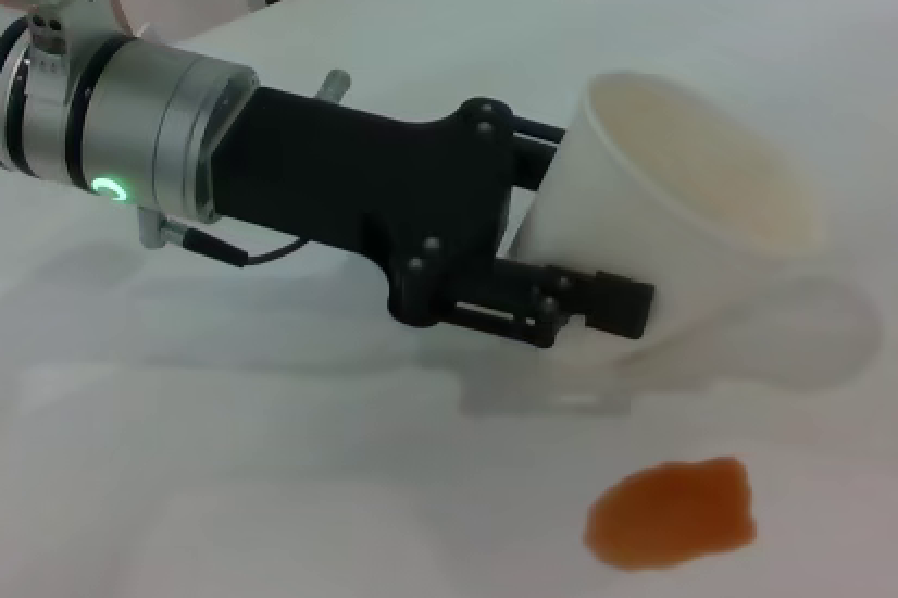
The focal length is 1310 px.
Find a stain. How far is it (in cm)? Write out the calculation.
Position in the image: (668, 516)
Opposite edges: (586, 531), (750, 498)
Apparent span = sqrt((750 - 586)^2 + (531 - 498)^2) = 167 px
Actual span: about 4.6 cm
Depth = focal length * actual span / apparent span = 1310 * 4.6 / 167 = 36.1 cm
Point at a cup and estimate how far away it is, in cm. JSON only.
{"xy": [664, 194], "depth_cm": 36.7}
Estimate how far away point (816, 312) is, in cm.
43.1
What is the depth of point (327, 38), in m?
0.779
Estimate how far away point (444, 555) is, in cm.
37.9
